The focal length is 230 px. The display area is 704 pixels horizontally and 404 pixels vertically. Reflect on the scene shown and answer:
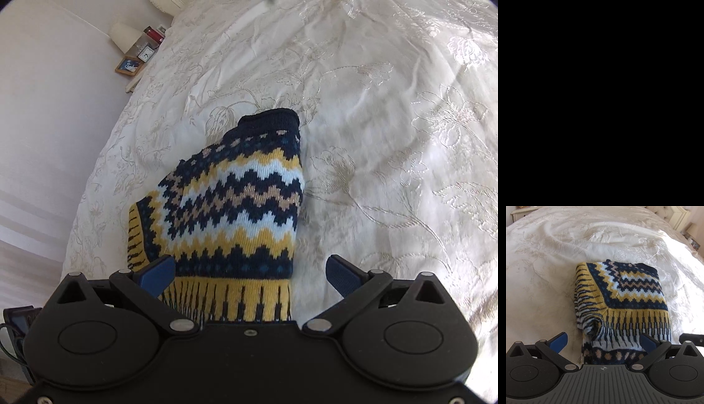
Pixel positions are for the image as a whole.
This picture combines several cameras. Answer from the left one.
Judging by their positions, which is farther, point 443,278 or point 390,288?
point 443,278

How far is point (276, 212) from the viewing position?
0.553ft

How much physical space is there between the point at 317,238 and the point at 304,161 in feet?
0.231

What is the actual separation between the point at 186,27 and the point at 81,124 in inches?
36.41

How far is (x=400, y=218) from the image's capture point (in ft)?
0.479

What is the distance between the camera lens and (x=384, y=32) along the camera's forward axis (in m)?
0.181

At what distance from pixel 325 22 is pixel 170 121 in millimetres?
326

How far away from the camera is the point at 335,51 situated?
0.716 feet

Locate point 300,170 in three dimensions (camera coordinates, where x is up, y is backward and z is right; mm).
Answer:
(27, -189, 41)

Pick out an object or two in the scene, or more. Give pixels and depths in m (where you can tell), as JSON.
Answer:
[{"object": "cream bedspread", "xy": [389, 130], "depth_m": 0.159}, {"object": "nightstand", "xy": [132, 86]}, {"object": "pale wall", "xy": [47, 109]}, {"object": "lamp", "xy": [125, 36], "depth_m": 1.101}]

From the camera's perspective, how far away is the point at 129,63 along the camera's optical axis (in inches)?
50.31

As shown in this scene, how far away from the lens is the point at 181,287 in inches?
7.69

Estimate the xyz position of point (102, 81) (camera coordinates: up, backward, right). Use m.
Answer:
(0.845, -1.206, -1.038)

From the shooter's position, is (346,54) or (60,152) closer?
(346,54)

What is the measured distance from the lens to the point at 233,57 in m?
0.354

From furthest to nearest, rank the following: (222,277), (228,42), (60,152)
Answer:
(60,152) → (228,42) → (222,277)

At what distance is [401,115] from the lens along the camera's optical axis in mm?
154

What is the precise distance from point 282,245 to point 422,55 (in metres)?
0.233
